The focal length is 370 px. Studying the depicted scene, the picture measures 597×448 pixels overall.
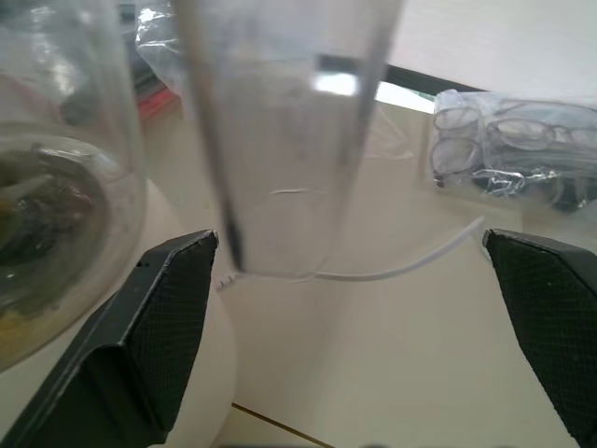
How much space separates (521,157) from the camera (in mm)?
343

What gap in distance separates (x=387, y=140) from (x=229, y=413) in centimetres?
30.3

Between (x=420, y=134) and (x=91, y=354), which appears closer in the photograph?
(x=91, y=354)

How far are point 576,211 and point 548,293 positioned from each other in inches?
12.16

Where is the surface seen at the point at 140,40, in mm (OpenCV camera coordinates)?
(-150, -177, 354)

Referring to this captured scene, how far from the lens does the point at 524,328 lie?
0.277 ft

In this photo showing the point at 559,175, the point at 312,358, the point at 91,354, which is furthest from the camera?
the point at 559,175

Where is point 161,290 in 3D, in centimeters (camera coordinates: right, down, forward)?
(-2.5, 1.2, 6.8)

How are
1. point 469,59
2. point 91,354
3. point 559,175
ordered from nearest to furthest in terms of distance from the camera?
1. point 91,354
2. point 559,175
3. point 469,59

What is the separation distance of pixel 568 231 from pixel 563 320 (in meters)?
0.31

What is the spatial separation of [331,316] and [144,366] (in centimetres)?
19.9

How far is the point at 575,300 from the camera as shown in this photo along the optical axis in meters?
0.07

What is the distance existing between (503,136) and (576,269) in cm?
33.5

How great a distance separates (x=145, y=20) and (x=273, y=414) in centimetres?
37.1

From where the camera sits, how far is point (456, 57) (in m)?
0.56

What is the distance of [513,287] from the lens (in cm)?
8.9

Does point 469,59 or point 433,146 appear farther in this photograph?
point 469,59

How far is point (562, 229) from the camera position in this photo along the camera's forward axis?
322mm

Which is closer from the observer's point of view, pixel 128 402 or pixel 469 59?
pixel 128 402

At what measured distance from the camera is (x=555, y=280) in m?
0.07

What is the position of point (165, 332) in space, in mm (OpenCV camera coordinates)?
(-24, 20, 69)

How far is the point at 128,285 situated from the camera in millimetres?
69

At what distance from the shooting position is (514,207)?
0.34 m
